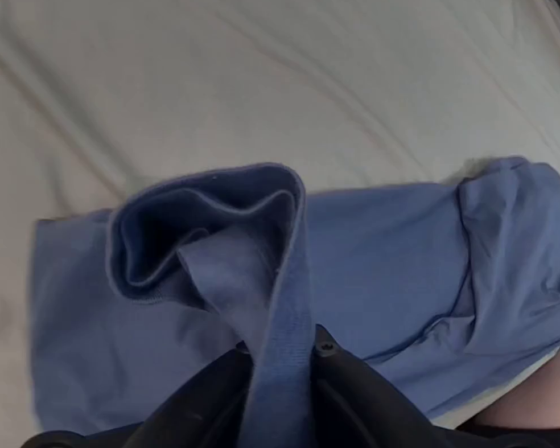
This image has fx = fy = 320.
Of the spot at pixel [134, 106] and the spot at pixel [440, 250], the one nearer the lens is the spot at pixel [134, 106].
Of the spot at pixel [206, 157] and the spot at pixel [425, 185], the one nearer the lens is the spot at pixel [206, 157].
The z-distance from the camera to the spot at pixel [405, 198] is 0.214 m.
The actual distance between the spot at pixel [405, 198] and the spot at pixel [206, 157] is close to 0.136 m.
The estimated depth of the spot at pixel [510, 304] from the camera is 0.213 m.
Looking through the camera, the spot at pixel [412, 279] is about 0.197 m away.
